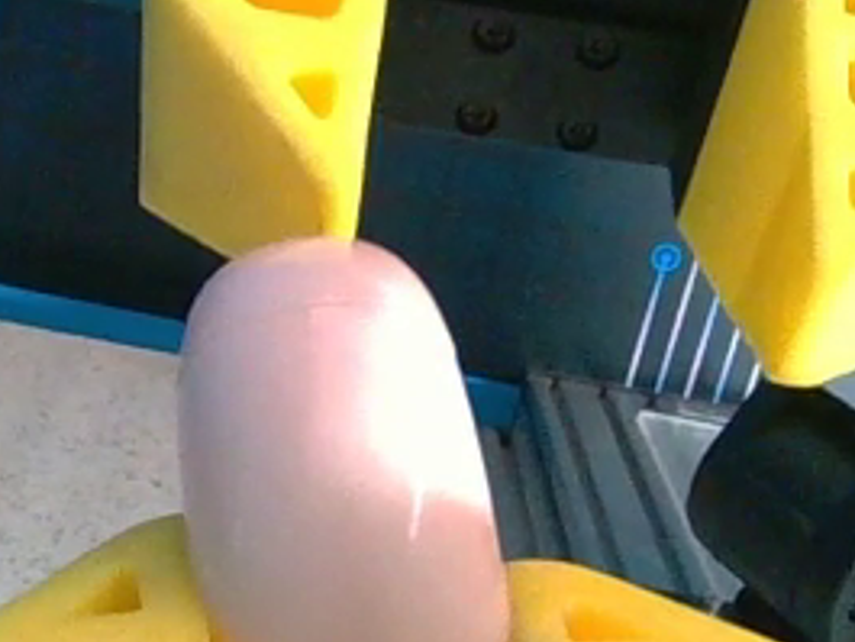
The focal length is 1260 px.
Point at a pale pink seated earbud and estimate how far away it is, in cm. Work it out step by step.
Pixel: (340, 511)
Edges: (208, 606), (502, 560)
Apparent size = √((502 − 208)² + (606 − 560)²) = 298 px
Real size ≈ 1.8 cm
Distance = focal length × real size / apparent size = 1260 × 1.8 / 298 = 7.6 cm
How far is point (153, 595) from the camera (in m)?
0.078
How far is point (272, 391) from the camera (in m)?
0.078
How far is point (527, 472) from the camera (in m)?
0.665
